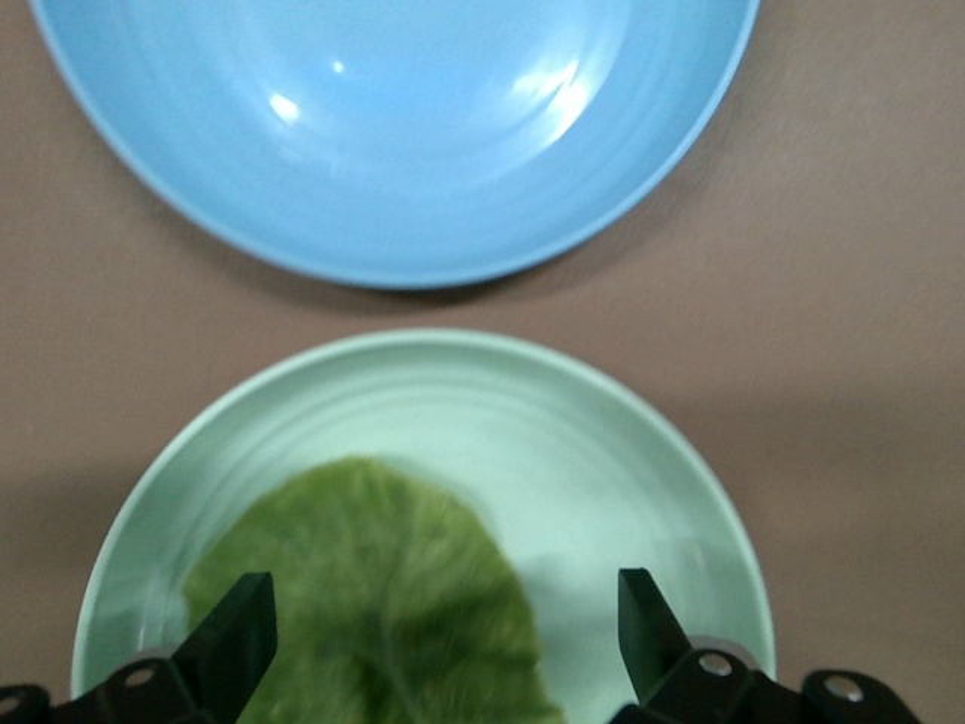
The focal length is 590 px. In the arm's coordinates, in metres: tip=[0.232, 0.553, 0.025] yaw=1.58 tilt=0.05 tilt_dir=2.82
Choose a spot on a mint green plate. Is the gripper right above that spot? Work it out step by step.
Mint green plate: pixel (584, 483)
Spot straight below the gripper: (449, 563)
Offset right in the image: about 0.041 m
Offset up in the image: about 0.022 m
Image right, in the arm's axes = (cos(yaw), sin(yaw)) = (cos(1.58), sin(1.58)) = (-0.009, 1.000)
Image up, in the arm's axes = (-sin(yaw), cos(yaw)) = (-1.000, -0.009)
Move = offset right * image right + offset up * image up = 0.041 * (-0.009, 1.000) + 0.022 * (-1.000, -0.009) = (-0.022, 0.041) m
Goal = tip + move = (0.232, 0.553) + (-0.022, 0.041) = (0.210, 0.594) m
Distance to move = sqrt((-0.022)^2 + 0.041^2) = 0.047 m
Lined up (within 0.02 m)? 0.047 >= 0.02, so no
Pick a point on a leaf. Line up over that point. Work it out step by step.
Leaf: pixel (407, 626)
Spot straight below the gripper: (449, 563)
Offset right in the image: about -0.013 m
Offset up in the image: about -0.018 m
Image right, in the arm's axes = (cos(yaw), sin(yaw)) = (cos(1.58), sin(1.58)) = (-0.009, 1.000)
Image up, in the arm's axes = (-sin(yaw), cos(yaw)) = (-1.000, -0.009)
Move = offset right * image right + offset up * image up = -0.013 * (-0.009, 1.000) + (-0.018) * (-1.000, -0.009) = (0.018, -0.013) m
Goal = tip + move = (0.232, 0.553) + (0.018, -0.013) = (0.250, 0.540) m
Distance to move = sqrt(0.018^2 + (-0.013)^2) = 0.022 m
Lined up before moving (within 0.02 m)? 0.022 >= 0.02, so no
